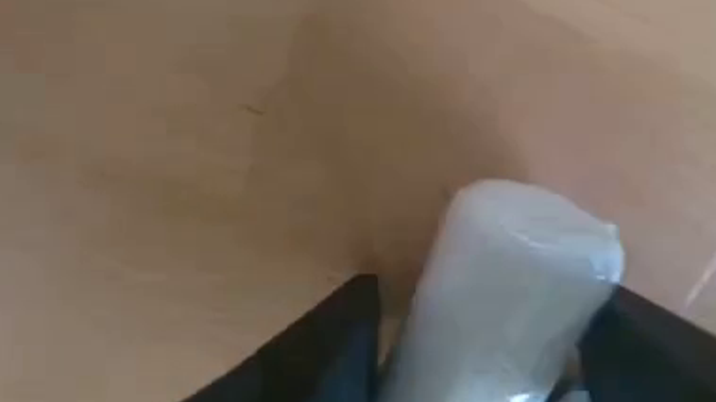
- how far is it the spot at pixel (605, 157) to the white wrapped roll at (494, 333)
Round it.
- 0.04 meters
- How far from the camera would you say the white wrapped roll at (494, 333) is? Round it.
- 0.08 meters
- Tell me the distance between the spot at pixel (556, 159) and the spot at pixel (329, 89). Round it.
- 0.04 meters
